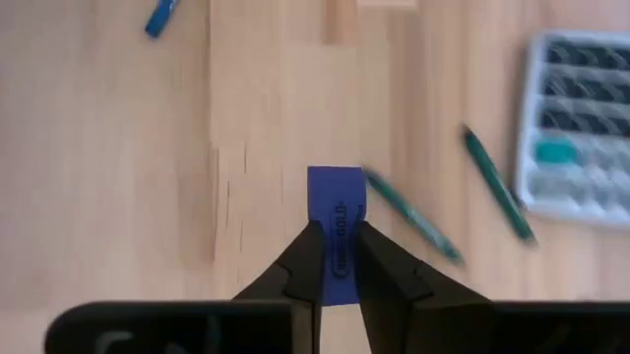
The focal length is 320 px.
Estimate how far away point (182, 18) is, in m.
0.198
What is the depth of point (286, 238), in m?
0.198
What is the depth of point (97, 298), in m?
0.187
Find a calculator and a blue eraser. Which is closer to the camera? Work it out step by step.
Calculator: pixel (582, 128), depth ≈ 20.0 cm
Blue eraser: pixel (336, 201), depth ≈ 10.5 cm
Comparison: 10.5 < 20.0
Closer: blue eraser
